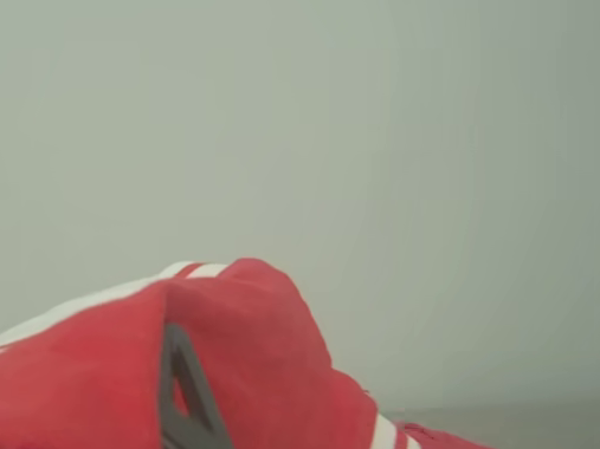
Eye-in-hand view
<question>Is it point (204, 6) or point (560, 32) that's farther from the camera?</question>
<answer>point (560, 32)</answer>
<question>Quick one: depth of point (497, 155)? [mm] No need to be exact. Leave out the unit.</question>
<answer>782</answer>
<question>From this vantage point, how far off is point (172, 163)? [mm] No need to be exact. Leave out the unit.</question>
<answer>662</answer>
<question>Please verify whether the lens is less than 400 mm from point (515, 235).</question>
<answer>No</answer>
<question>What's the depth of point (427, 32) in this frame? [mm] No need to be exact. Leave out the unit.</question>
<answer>717</answer>
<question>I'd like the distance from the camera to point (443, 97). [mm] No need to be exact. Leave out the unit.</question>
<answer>742</answer>
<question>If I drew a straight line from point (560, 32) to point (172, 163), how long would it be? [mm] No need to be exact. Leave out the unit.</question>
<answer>455</answer>
